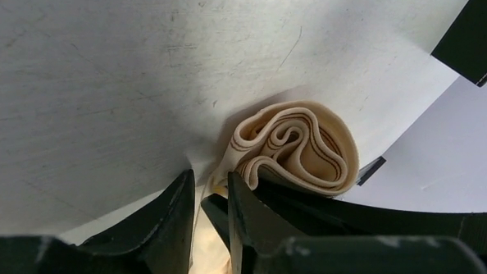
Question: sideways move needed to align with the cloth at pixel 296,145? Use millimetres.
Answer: 40 millimetres right

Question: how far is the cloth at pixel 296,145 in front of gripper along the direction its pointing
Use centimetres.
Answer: 1.4 centimetres

